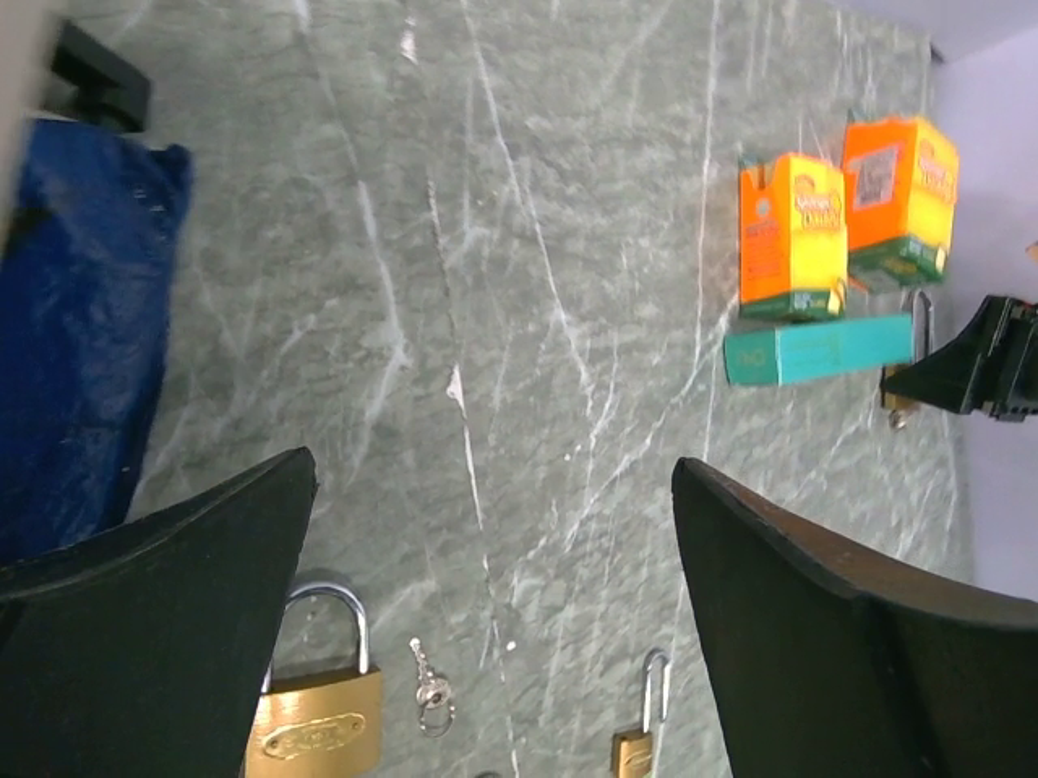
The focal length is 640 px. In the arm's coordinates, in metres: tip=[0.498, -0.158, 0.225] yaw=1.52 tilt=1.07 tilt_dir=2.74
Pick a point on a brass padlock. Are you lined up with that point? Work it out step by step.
Brass padlock: pixel (318, 722)
Spot straight below the gripper: (295, 453)
Error right in the image ≈ 0.014 m
Error up in the image ≈ -0.132 m
Image right, in the arm's axes = (cos(yaw), sin(yaw)) = (cos(1.52), sin(1.52)) = (0.051, 0.999)
Image up, in the arm's axes = (-sin(yaw), cos(yaw)) = (-0.999, 0.051)
Move = error right * image right + error up * image up = 0.014 * (0.051, 0.999) + (-0.132) * (-0.999, 0.051) = (0.133, 0.007) m
New position = tip + move = (0.498, -0.158) + (0.133, 0.007) = (0.631, -0.151) m
Distance to move = sqrt(0.133^2 + 0.007^2) = 0.133 m
Lined up (within 0.02 m)? 0.133 >= 0.02, so no
